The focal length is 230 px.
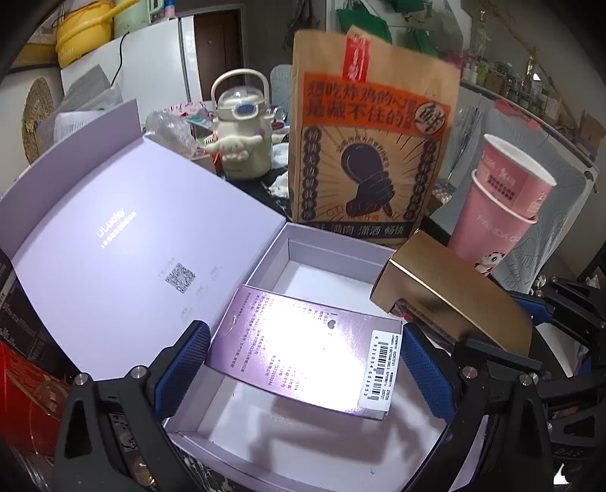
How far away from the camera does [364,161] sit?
0.20 m

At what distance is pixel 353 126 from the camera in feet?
0.56

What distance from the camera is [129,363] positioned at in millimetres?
115

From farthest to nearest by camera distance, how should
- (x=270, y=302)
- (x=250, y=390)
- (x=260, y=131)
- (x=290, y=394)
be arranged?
(x=260, y=131), (x=250, y=390), (x=270, y=302), (x=290, y=394)

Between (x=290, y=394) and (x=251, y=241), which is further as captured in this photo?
(x=251, y=241)

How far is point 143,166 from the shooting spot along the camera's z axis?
0.19 metres

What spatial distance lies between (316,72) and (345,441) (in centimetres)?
28.9

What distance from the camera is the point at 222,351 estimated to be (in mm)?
102

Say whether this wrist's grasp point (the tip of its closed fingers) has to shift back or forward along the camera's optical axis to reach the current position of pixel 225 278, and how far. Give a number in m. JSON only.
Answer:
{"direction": "forward", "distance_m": 0.046}

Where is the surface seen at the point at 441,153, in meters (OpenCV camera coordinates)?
(0.137, -0.101, 0.183)

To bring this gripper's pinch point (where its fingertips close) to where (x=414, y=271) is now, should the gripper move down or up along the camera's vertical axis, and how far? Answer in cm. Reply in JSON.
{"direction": "up", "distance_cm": 2.7}

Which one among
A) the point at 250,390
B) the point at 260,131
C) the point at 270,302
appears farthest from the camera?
the point at 260,131

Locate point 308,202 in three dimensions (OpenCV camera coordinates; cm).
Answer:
(0.6, -5.2, 22.3)

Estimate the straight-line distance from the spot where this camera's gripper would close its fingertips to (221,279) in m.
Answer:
0.08

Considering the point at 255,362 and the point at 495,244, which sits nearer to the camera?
the point at 255,362

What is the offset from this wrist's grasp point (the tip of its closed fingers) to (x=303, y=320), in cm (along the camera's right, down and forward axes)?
(0.1, -0.4, -2.2)

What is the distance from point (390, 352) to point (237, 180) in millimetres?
377

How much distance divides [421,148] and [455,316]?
0.16 metres

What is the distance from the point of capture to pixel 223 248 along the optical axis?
7.39 inches

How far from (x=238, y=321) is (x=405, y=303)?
0.09m

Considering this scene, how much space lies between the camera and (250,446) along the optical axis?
0.14 m

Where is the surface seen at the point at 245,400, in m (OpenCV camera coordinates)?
(-0.048, 0.123, 0.166)

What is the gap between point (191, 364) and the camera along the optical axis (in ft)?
0.28

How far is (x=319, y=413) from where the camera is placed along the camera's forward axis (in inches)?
6.32

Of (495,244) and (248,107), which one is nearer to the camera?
(495,244)

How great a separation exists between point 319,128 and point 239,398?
237 millimetres

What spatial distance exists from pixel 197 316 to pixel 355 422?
6.03 inches
